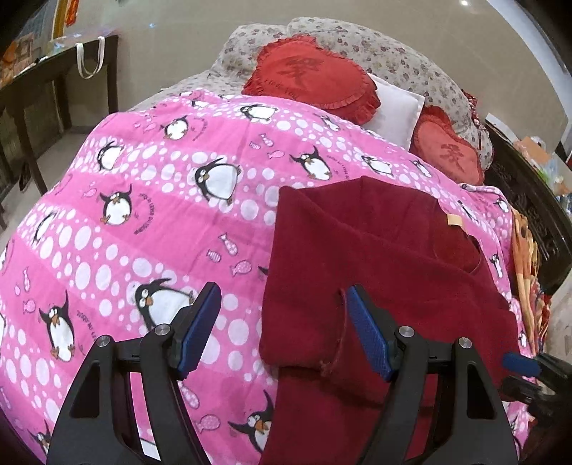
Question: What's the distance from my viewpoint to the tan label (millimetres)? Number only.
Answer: 227

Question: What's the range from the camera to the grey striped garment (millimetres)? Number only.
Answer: Grey striped garment not found

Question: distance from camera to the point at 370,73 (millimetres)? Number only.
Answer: 614

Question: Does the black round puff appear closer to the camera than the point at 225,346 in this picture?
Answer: No black round puff visible

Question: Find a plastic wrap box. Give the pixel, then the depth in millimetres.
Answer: Plastic wrap box not visible

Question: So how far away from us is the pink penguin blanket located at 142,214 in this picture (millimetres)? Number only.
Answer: 187

